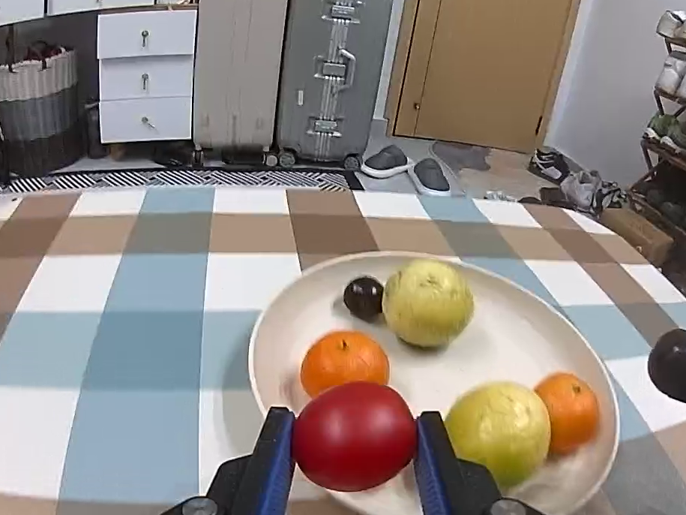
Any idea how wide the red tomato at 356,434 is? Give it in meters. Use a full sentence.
From the image, the width of the red tomato at 356,434 is estimated at 0.031 m.
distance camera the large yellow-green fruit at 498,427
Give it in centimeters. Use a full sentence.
From the lens, the large yellow-green fruit at 498,427 is about 17.5 cm away.
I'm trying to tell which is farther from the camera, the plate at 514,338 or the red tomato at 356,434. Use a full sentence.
Depth comparison of the plate at 514,338 and the red tomato at 356,434: the farther is the plate.
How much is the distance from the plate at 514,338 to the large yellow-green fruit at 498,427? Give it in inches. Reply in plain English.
Straight-line distance, the plate at 514,338 to the large yellow-green fruit at 498,427: 5.0 in.
